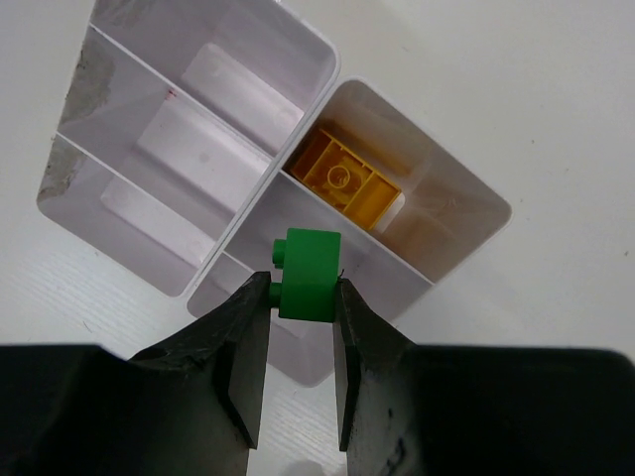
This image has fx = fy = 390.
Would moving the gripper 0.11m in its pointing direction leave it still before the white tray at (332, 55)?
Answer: no
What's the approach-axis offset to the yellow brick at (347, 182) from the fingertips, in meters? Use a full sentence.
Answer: The forward offset of the yellow brick at (347, 182) from the gripper's fingertips along the tool axis is 0.089m.
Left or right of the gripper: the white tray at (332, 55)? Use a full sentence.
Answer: To reach the white tray at (332, 55), the hand has to go right.
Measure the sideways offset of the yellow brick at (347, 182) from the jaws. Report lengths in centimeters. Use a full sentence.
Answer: Centering the tool tip on the yellow brick at (347, 182) calls for a sideways translation of 2.3cm right.
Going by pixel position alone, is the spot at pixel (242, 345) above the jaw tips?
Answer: No.
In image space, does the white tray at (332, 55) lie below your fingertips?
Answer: No.
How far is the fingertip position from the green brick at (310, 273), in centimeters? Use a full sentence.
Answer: The separation between the fingertips and the green brick at (310, 273) measures 0.6cm.
